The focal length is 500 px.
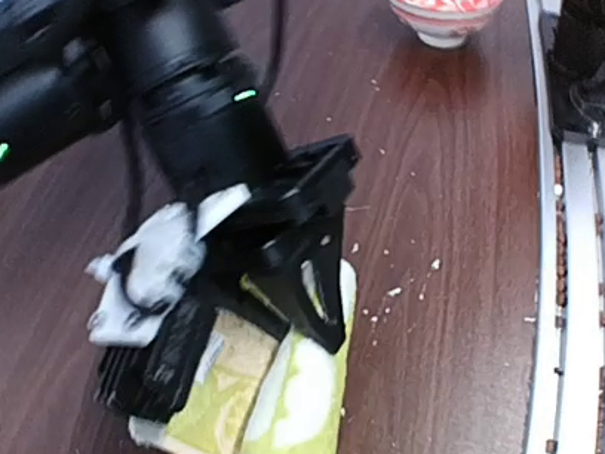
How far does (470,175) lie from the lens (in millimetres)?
345

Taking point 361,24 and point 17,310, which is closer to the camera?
point 17,310

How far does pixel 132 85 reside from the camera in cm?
19.1

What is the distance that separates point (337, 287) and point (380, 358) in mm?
56

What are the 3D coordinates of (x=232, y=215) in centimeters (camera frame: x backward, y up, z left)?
(-19.4, 0.4, 2.8)

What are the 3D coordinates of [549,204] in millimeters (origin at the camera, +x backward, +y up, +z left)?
(-321, 17, -173)

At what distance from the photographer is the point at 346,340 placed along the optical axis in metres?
0.269

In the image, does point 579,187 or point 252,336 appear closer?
point 252,336

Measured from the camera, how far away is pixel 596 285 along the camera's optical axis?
27.8 centimetres

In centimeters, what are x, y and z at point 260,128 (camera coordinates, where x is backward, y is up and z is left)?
(-20.6, 4.1, 1.8)

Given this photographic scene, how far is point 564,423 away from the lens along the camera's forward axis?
0.233m

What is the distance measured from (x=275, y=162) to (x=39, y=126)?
0.100 m

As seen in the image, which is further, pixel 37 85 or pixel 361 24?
pixel 361 24

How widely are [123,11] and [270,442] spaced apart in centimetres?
19.3

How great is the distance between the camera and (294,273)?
0.691 ft

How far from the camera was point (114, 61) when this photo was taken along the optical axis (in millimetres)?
190

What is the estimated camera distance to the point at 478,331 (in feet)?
0.903

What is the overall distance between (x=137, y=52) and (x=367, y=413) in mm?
211

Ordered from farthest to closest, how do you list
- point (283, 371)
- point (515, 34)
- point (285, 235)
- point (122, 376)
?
point (515, 34)
point (283, 371)
point (285, 235)
point (122, 376)

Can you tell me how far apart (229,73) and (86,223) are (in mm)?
230

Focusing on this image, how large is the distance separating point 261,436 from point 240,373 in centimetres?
5.8

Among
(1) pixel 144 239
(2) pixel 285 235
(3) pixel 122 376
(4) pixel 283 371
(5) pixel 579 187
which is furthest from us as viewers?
(5) pixel 579 187

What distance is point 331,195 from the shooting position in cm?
20.7
